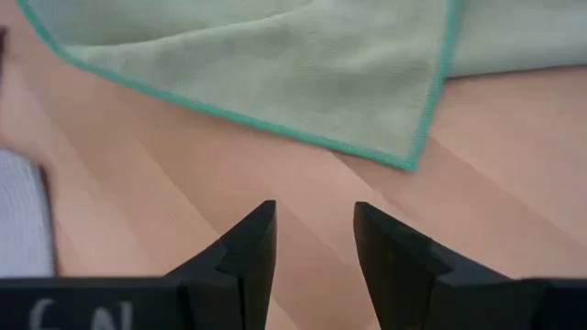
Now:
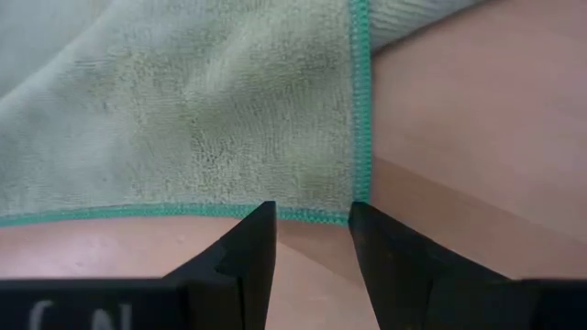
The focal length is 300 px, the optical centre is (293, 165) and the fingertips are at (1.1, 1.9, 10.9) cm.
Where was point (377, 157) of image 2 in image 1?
[429, 135]
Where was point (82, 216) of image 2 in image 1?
[219, 113]
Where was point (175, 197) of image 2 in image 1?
[289, 124]
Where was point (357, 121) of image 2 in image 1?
[425, 109]
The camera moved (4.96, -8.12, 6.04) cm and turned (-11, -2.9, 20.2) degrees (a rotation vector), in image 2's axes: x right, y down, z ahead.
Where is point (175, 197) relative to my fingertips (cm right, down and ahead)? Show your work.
Same point in image 1: (289, 124)
Lens distortion: small
Without the rotation = (289, 124) rotated by (11, 2.9, -20.2) degrees = (279, 66)
Disparity in y = 66 - 197 = -131 px
Pixels from centre = 66 - 165 = -99 px
Depth = (focal length × move down - pixels from centre × move ahead) / disparity = (300 × (-8.12) - (-99) × 6.04) / (-131) = (-2436 - (-597.96)) / (-131) = -1838.04 / (-131) = 14.0 cm
Right of the camera = (x - centre x) × depth / focal length = (175 - 293) × 14.0 / 300 = -5.5 cm
Down from the camera = (y - centre y) × depth / focal length = (197 - 165) × 14.0 / 300 = 1.5 cm
Offset = (right, down, depth) - fingertips = (-5.5, 1.5, 14.0) - (1.1, 1.9, 10.9) = (-6.6, -0.4, 3.1) cm
Between the fingers? no
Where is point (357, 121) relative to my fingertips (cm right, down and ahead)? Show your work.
Same point in image 1: (425, 109)
Lens distortion: small
Without the rotation = (425, 109) rotated by (11, 2.9, -20.2) degrees = (413, -5)
Disparity in y = -5 - 121 = -126 px
Pixels from centre = -5 - 165 = -170 px
Depth = (focal length × move down - pixels from centre × move ahead) / disparity = (300 × (-8.12) - (-170) × 6.04) / (-126) = (-2436 - (-1026.8)) / (-126) = -1409.2 / (-126) = 11.2 cm
Right of the camera = (x - centre x) × depth / focal length = (357 - 293) × 11.2 / 300 = 2.4 cm
Down from the camera = (y - centre y) × depth / focal length = (121 - 165) × 11.2 / 300 = -1.6 cm
Offset = (right, down, depth) - fingertips = (2.4, -1.6, 11.2) - (1.1, 1.9, 10.9) = (1.3, -3.5, 0.3) cm
Between the fingers? no
